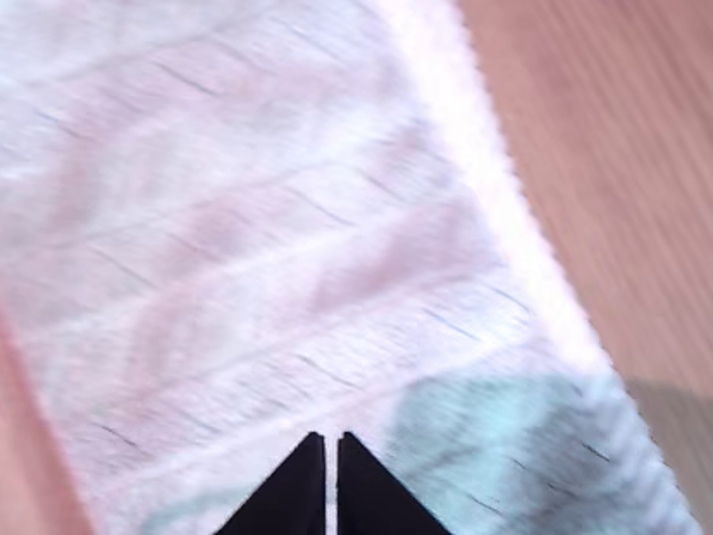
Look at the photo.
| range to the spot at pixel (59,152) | 206 mm |
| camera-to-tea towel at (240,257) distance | 204 mm |
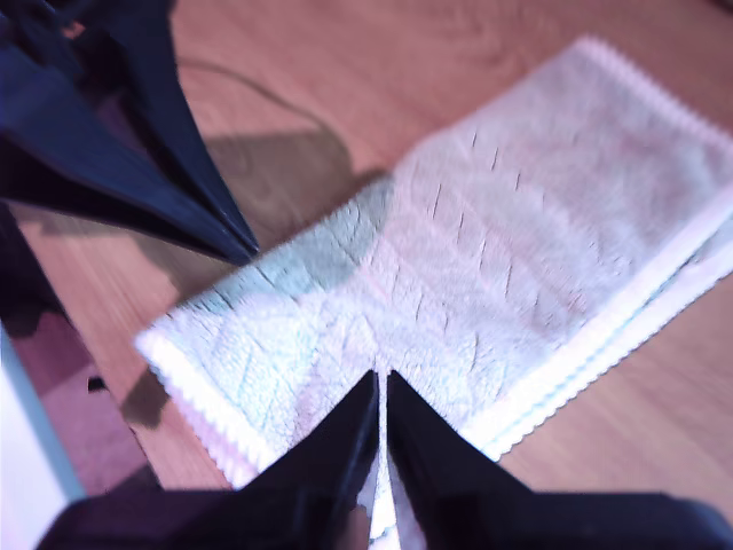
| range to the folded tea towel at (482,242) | 250 mm |
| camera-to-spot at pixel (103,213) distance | 175 mm |
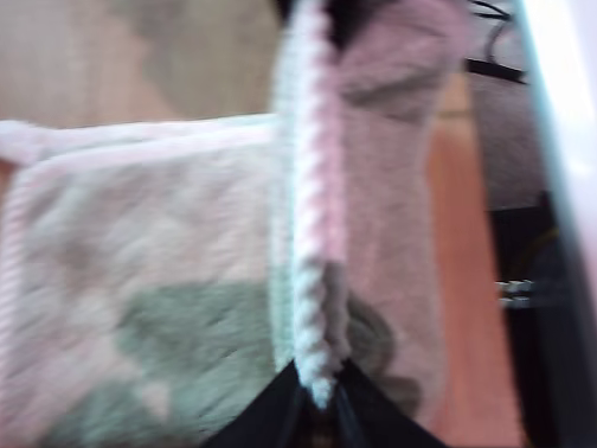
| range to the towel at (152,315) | 218 mm |
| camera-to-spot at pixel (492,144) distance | 226 mm |
